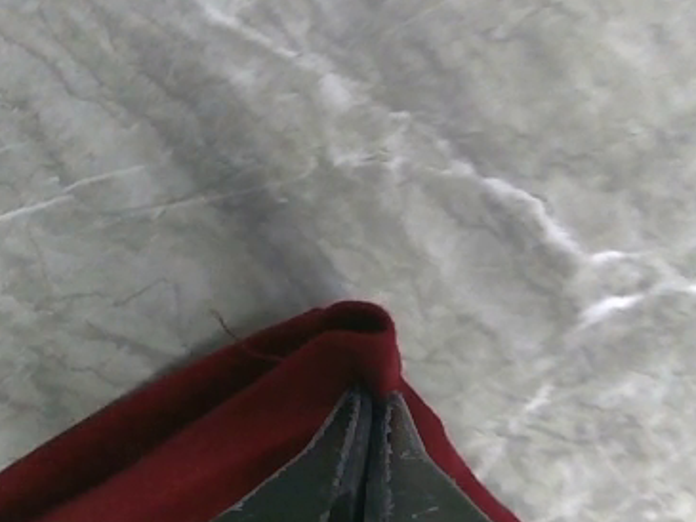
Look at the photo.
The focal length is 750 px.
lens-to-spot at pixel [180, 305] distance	16 cm
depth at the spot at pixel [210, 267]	16 cm
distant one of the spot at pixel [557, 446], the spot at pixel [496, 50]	The spot at pixel [557, 446]
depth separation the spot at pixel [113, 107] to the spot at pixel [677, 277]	6 cm
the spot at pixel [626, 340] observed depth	21 cm
